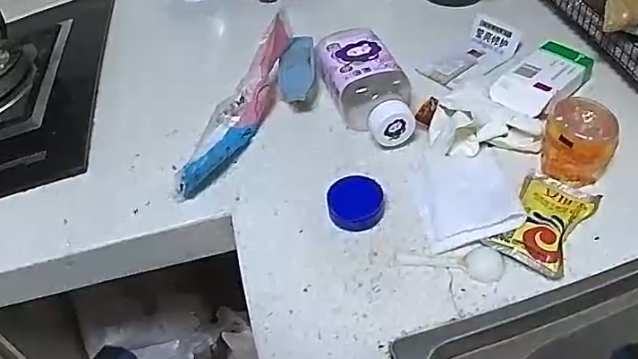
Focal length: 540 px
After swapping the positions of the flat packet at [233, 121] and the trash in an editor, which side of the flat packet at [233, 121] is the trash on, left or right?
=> left
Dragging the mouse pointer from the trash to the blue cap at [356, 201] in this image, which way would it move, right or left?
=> left
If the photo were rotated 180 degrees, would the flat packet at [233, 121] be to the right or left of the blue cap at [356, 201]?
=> right
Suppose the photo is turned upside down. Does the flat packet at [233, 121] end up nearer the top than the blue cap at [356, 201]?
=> no
